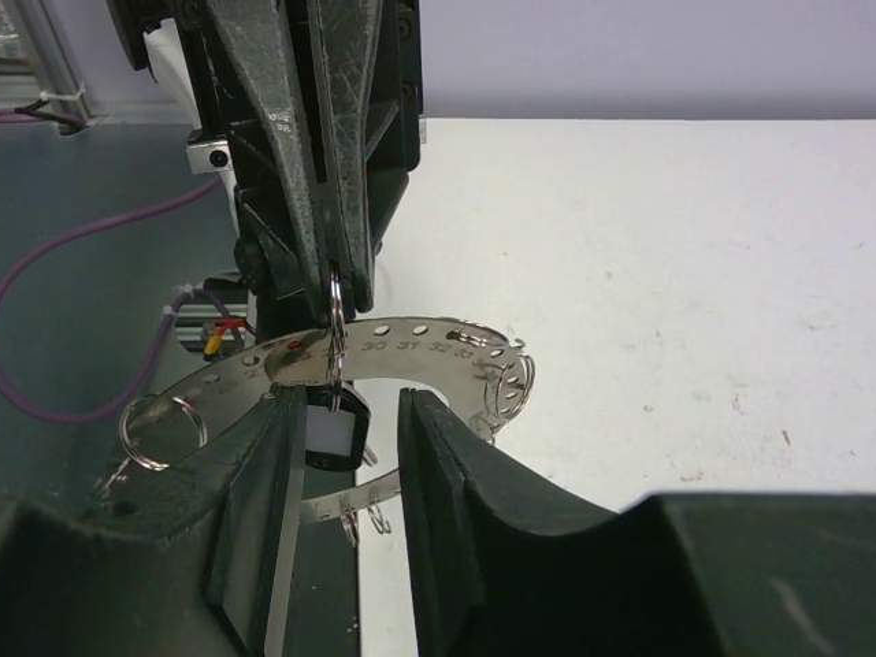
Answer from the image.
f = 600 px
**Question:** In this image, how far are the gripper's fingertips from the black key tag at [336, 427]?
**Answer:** 8mm.

